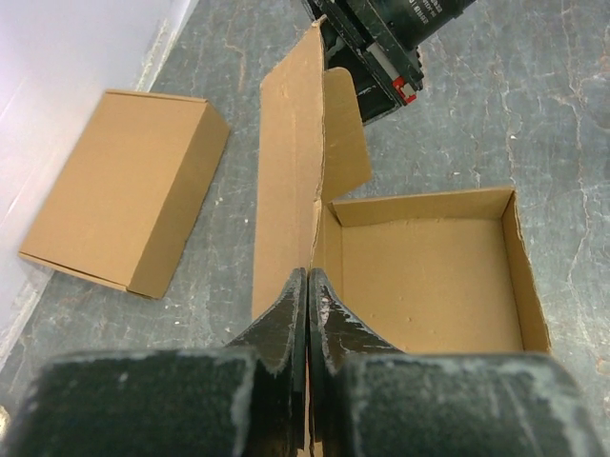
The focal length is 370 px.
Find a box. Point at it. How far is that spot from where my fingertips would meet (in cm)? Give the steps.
Where the fingertips would meet: pixel (304, 276), depth: about 14.9 cm
Box: pixel (115, 221), depth: about 45.1 cm
Forward = object depth - fingertip depth = 45.1 - 14.9 = 30.2 cm
Right of the fingertips: about -23.5 cm
Down from the fingertips: about -2.7 cm
Distance = sqrt(forward^2 + right^2 + down^2) = sqrt(30.2^2 + (-23.5)^2 + (-2.7)^2) = 38.4 cm
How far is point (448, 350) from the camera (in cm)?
37.0
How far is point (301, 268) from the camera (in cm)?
14.1
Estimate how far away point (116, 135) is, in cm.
50.1
